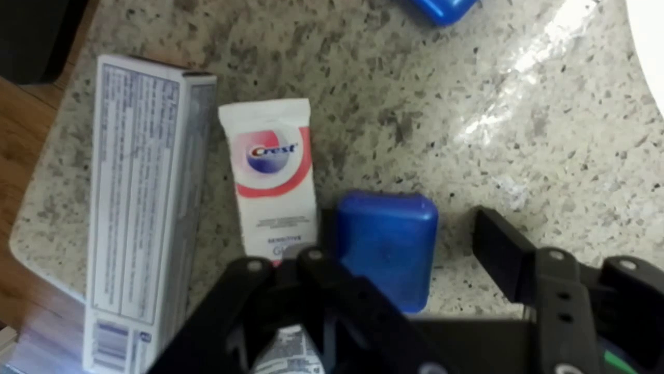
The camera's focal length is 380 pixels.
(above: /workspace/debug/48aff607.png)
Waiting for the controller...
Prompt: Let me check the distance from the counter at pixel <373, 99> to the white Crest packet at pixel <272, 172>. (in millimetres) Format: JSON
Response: {"answer_mm": 53}

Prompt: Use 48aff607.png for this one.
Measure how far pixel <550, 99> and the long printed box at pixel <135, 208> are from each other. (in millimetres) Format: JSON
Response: {"answer_mm": 168}

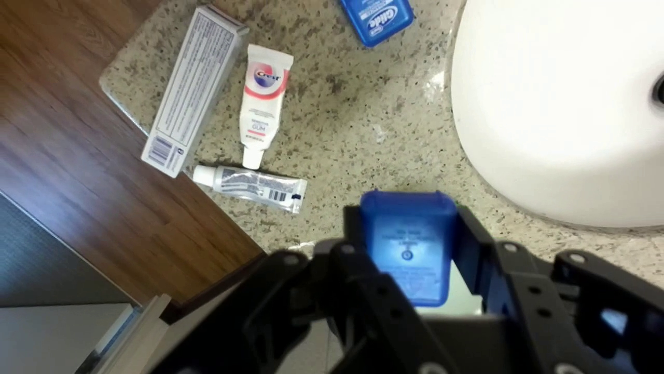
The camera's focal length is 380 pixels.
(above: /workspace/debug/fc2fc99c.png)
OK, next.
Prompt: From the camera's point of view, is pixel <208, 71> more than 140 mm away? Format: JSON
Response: {"answer": true}

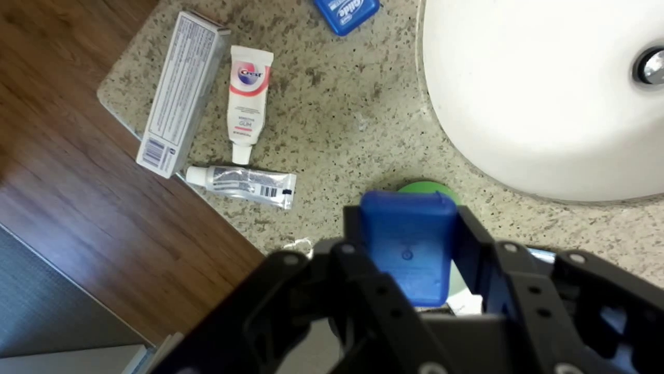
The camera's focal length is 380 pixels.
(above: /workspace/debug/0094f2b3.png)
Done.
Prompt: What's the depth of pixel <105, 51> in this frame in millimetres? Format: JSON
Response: {"answer_mm": 1192}

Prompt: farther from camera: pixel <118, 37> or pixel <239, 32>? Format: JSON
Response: {"answer": "pixel <118, 37>"}

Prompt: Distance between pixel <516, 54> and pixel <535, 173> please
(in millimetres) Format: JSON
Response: {"answer_mm": 132}

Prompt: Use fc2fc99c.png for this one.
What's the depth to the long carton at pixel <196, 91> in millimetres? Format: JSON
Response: {"answer_mm": 296}

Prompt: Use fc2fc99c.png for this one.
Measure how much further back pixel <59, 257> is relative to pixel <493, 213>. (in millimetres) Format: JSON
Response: {"answer_mm": 1294}

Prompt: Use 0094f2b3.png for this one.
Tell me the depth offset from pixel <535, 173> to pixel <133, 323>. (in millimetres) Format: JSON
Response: {"answer_mm": 1283}

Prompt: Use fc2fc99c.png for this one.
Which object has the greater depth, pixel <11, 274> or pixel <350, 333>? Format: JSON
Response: {"answer": "pixel <11, 274>"}

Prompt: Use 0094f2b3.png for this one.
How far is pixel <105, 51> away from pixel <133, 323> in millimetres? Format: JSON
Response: {"answer_mm": 1138}

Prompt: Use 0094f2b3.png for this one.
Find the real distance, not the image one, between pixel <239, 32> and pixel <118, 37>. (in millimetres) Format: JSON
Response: {"answer_mm": 1084}

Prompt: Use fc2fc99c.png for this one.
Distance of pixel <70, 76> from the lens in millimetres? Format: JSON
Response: {"answer_mm": 1244}

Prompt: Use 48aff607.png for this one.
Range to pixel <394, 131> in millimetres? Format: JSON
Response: {"answer_mm": 160}

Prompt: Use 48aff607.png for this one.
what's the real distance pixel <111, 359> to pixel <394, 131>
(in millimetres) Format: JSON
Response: {"answer_mm": 162}

